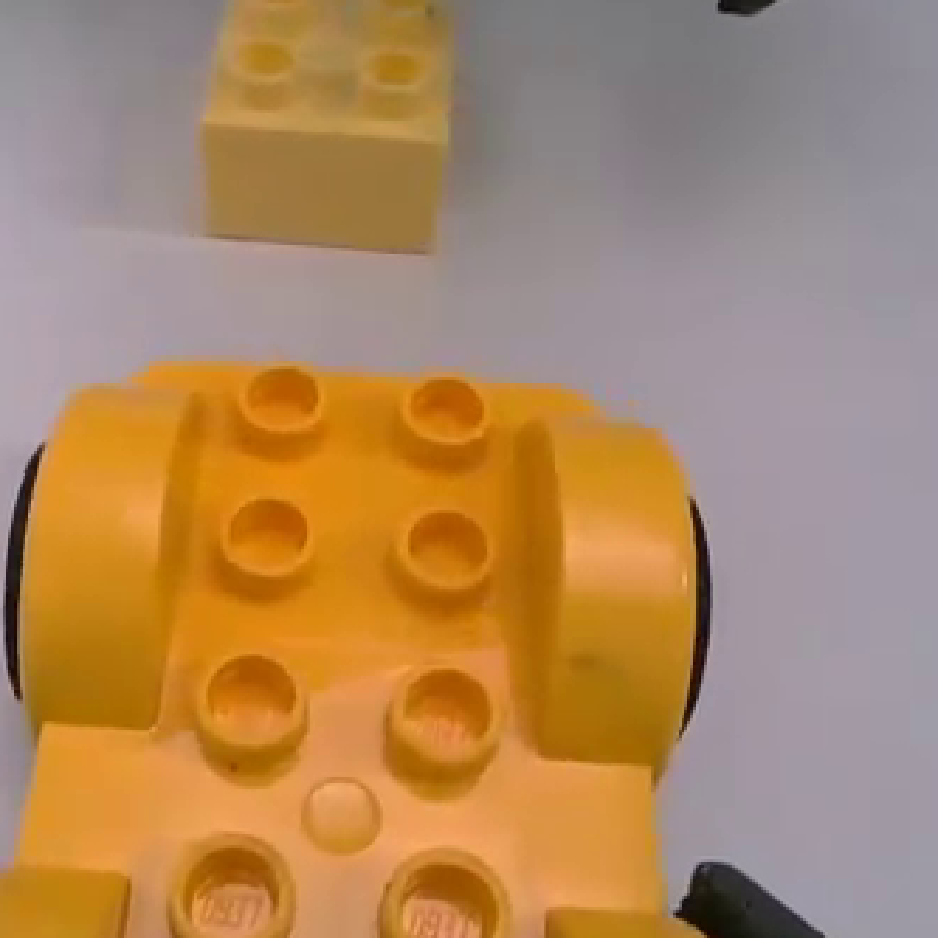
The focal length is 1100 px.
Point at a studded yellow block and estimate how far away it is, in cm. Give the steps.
Position in the image: (325, 116)
Edge pixels: (205, 101), (447, 119)
Size in pixels = √((447 - 205)² + (119 - 101)²) = 243 px
Actual size ≈ 3.1 cm
Distance from the camera = focal length × actual size / size in pixels = 1100 × 3.1 / 243 = 14.0 cm
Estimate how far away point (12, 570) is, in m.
0.10
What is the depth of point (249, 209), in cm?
15.1
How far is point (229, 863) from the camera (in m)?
0.09
